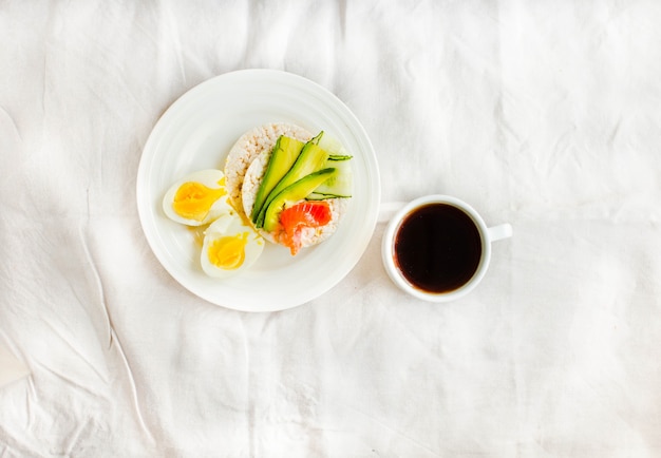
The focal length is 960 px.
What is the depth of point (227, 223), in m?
0.80
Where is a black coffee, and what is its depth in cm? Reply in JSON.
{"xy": [437, 248], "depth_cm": 80.3}
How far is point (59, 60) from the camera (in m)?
0.83
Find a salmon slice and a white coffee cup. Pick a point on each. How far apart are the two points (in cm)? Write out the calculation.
Salmon slice: at (302, 222), depth ~ 79.0 cm
White coffee cup: at (468, 226), depth ~ 80.2 cm
Offset across the image ~ 13.8 cm
Depth offset = 80.2 - 79.0 = 1.2 cm
Straight-line distance = sqrt(offset across the image**2 + depth offset**2) = sqrt(13.8**2 + 1.2**2) = 13.9 cm
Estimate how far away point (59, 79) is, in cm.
82.5
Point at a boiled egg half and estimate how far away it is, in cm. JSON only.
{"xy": [197, 198], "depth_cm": 79.2}
